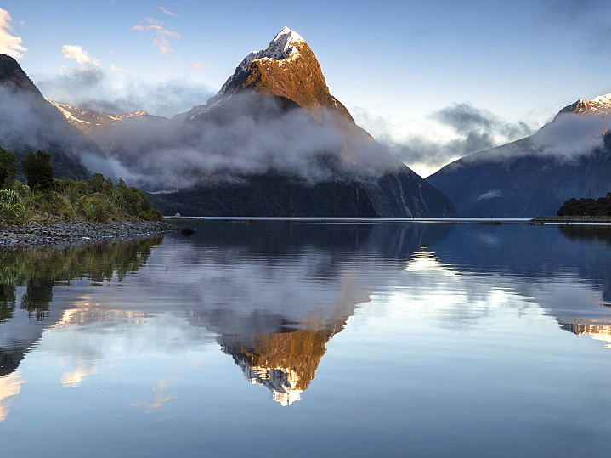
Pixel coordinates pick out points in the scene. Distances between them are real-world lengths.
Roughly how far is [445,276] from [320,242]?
43829 mm

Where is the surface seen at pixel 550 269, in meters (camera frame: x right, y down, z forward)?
(15.54, 2.59, 40.47)

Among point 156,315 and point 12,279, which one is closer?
point 156,315

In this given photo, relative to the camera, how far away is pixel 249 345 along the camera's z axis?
15.5m

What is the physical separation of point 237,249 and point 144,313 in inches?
1672

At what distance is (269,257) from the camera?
5076cm

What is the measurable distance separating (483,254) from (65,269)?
3642cm

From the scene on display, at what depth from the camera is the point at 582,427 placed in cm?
962

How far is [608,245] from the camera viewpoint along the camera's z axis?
70.1 meters

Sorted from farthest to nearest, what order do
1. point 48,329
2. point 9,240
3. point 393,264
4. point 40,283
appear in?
point 9,240, point 393,264, point 40,283, point 48,329

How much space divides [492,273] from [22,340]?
28.9 m

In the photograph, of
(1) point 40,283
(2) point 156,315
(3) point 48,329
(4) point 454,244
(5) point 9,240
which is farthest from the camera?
(4) point 454,244

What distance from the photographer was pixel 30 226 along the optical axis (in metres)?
76.6

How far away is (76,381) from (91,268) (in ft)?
88.0

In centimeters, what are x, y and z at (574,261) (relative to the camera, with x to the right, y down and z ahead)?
(2013, 241, 4781)

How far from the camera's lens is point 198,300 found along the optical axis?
24.2m

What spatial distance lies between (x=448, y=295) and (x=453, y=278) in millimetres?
8097

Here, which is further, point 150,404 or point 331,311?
point 331,311

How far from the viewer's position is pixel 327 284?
1214 inches

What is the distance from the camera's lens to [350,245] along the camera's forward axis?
2796 inches

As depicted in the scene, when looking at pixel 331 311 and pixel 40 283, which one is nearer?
pixel 331 311

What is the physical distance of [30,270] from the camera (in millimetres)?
34688

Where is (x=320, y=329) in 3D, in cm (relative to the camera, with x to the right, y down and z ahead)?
(43, 286, 1802)
